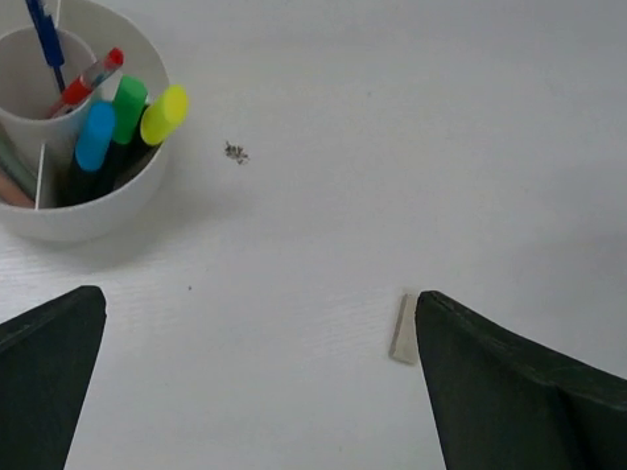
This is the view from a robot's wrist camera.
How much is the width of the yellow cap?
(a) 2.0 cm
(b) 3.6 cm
a
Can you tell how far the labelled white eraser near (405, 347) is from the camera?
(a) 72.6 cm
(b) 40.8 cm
b
